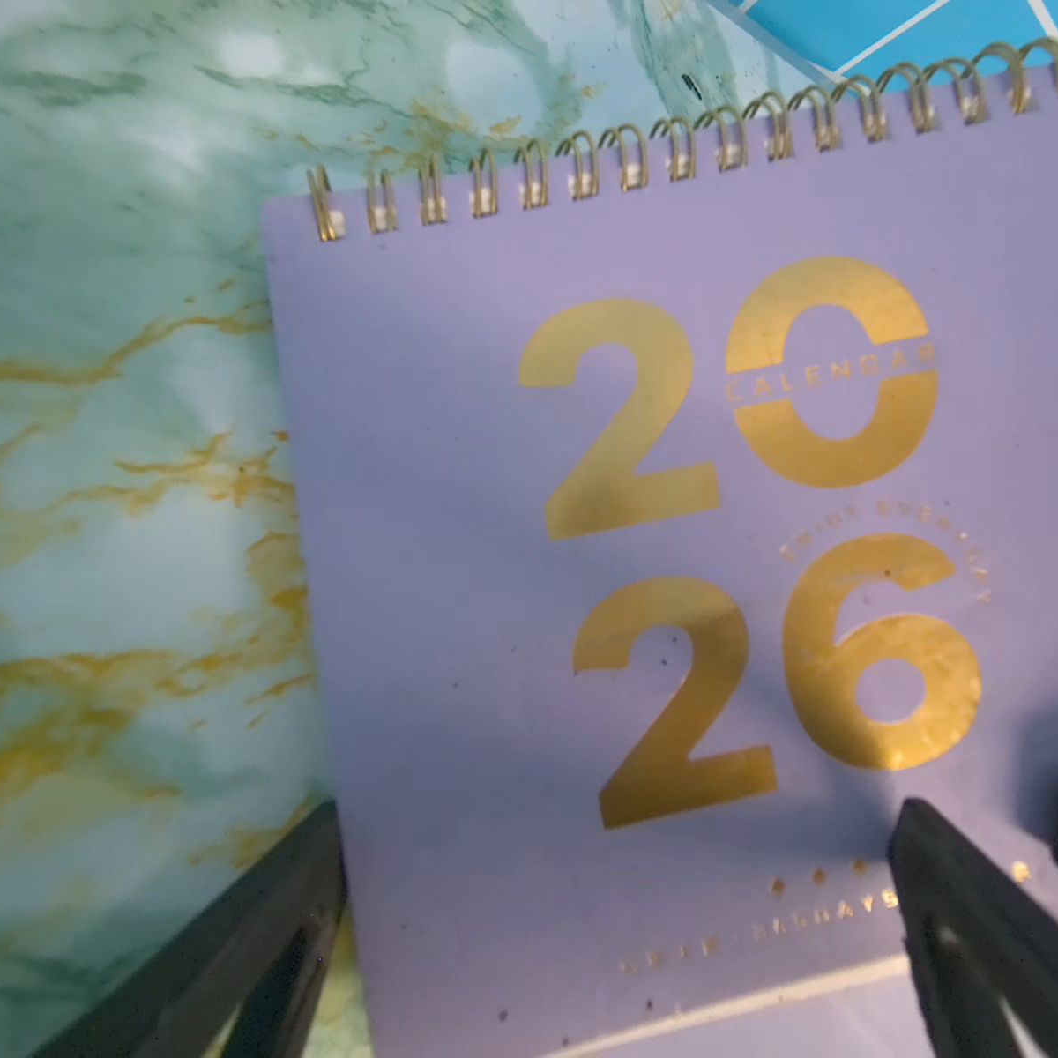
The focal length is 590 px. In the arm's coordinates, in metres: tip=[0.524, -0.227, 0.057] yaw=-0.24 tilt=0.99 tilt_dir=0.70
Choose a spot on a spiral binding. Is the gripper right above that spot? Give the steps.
Spiral binding: at (631, 152)
Spot straight below the gripper: (570, 820)
Offset right in the picture ≈ -0.011 m (measured parallel to the ground, though from here the point appears right of the landing spot)
Offset up in the picture ≈ 0.104 m
Picture right, in the arm's axes = (cos(yaw), sin(yaw)) = (cos(-0.24), sin(-0.24)) = (0.971, -0.238)
Picture up, in the arm's axes = (-sin(yaw), cos(yaw)) = (0.238, 0.971)
Move = offset right × picture right + offset up × picture up = -0.011 × (0.971, -0.238) + 0.104 × (0.238, 0.971) = (0.014, 0.104) m
New position = tip + move = (0.524, -0.227) + (0.014, 0.104) = (0.538, -0.123) m
Distance to move = √(0.014² + 0.104²) = 0.105 m
Lined up (within 0.02 m)? 0.105 ≥ 0.02, so no
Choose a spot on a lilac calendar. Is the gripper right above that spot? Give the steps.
Lilac calendar: at (767, 534)
Spot straight below the gripper: (570, 820)
Offset right in the picture ≈ 0.015 m
Offset up in the picture ≈ 0.045 m
Picture right, in the arm's axes = (cos(yaw), sin(yaw)) = (cos(-0.24), sin(-0.24)) = (0.971, -0.238)
Picture up, in the arm's axes = (-sin(yaw), cos(yaw)) = (0.238, 0.971)
Move = offset right × picture right + offset up × picture up = 0.015 × (0.971, -0.238) + 0.045 × (0.238, 0.971) = (0.025, 0.040) m
New position = tip + move = (0.524, -0.227) + (0.025, 0.040) = (0.549, -0.187) m
Distance to move = √(0.025² + 0.040²) = 0.047 m
Lined up (within 0.02 m)? 0.047 ≥ 0.02, so no
